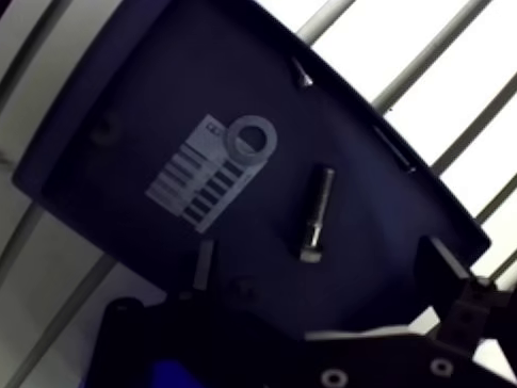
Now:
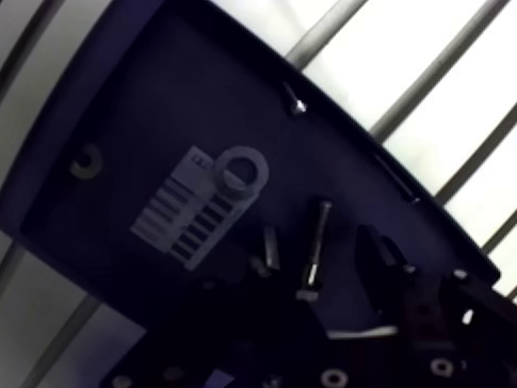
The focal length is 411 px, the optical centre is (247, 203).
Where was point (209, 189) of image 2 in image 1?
[221, 155]
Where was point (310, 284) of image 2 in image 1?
[313, 246]
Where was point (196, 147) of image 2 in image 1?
[210, 116]
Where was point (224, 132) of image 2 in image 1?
[237, 102]
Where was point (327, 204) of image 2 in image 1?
[330, 170]
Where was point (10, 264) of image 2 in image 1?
[24, 231]
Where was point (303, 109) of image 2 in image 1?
[310, 83]
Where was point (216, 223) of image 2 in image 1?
[227, 187]
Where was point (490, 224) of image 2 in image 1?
[482, 196]
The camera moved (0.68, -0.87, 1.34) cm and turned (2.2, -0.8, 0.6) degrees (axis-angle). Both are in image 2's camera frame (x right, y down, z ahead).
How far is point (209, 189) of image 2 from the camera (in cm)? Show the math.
Same point in image 1: (221, 155)
Lens distortion: small
Without the rotation = (221, 155) rotated by (-2.2, 0.8, -0.6) degrees = (226, 171)
Parallax in y = 171 - 189 = -18 px
Pixels from centre = 171 - 203 = -32 px
Depth = (focal length * move down - pixels from centre * move ahead) / parallax = (411 * (-0.87) - (-32) * 1.34) / (-18) = (-357.57 - (-42.88)) / (-18) = -314.69 / (-18) = 17.5 cm
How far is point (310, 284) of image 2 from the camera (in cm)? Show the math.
Same point in image 1: (313, 246)
Lens distortion: small
Without the rotation = (313, 246) rotated by (-2.2, 0.8, -0.6) degrees = (320, 261)
Parallax in y = 261 - 284 = -23 px
Pixels from centre = 261 - 203 = 58 px
Depth = (focal length * move down - pixels from centre * move ahead) / parallax = (411 * (-0.87) - 58 * 1.34) / (-23) = (-357.57 - 77.72) / (-23) = -435.29 / (-23) = 18.9 cm
